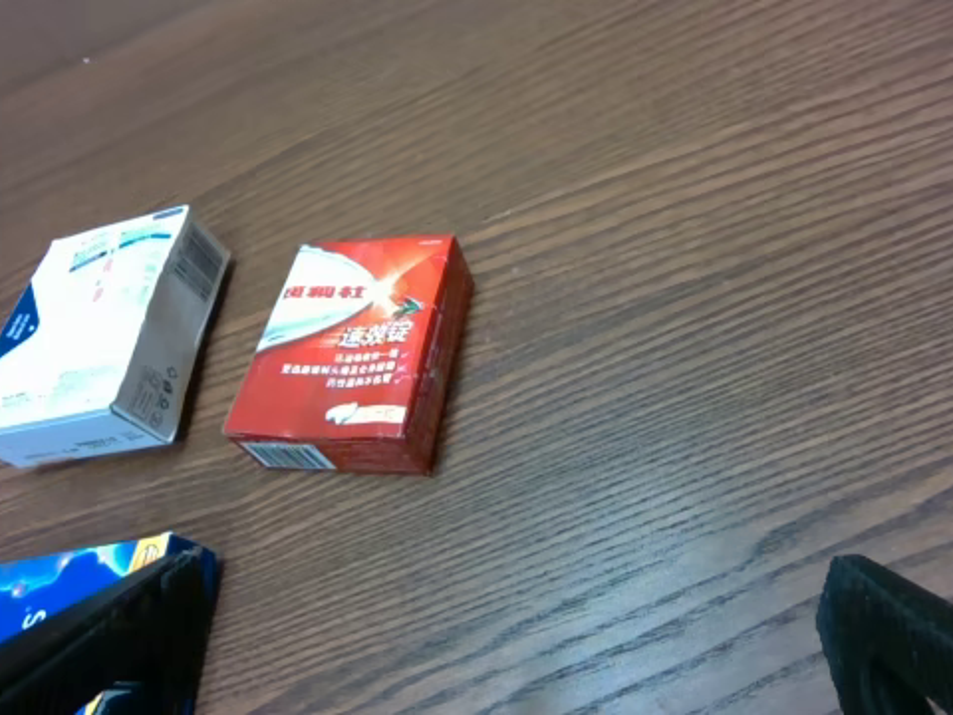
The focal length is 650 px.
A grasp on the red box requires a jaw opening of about 74 mm.
